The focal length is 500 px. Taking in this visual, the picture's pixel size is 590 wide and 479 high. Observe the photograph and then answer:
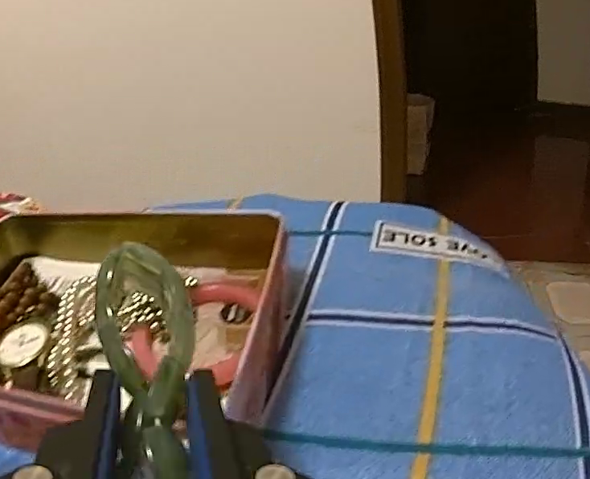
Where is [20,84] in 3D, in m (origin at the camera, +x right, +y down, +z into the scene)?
(-0.788, -0.481, 1.251)

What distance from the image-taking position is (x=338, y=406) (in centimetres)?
21.3

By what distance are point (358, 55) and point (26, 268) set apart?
1.066m

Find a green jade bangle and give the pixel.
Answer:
[152, 322]

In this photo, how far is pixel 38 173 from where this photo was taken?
140.1 centimetres

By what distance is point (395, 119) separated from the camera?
1231 mm

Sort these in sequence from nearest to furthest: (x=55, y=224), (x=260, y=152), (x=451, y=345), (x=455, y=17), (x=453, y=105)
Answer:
(x=451, y=345)
(x=55, y=224)
(x=260, y=152)
(x=455, y=17)
(x=453, y=105)

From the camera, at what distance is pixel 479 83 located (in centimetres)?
256.3

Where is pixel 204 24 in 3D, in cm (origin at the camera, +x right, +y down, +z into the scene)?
(-20.0, -54.4, 114.9)

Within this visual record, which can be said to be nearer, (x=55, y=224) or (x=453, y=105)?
(x=55, y=224)

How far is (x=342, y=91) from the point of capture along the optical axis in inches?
47.56

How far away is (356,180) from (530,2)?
1915 mm

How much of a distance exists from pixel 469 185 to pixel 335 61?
100.9 cm

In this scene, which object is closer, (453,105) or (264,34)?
(264,34)

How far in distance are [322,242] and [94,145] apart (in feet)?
3.983

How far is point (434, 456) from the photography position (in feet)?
0.598

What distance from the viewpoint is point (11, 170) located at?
55.23 inches

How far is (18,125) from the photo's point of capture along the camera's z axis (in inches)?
51.92

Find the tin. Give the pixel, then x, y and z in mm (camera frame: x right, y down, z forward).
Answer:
[260,347], at (-13, 45, 204)
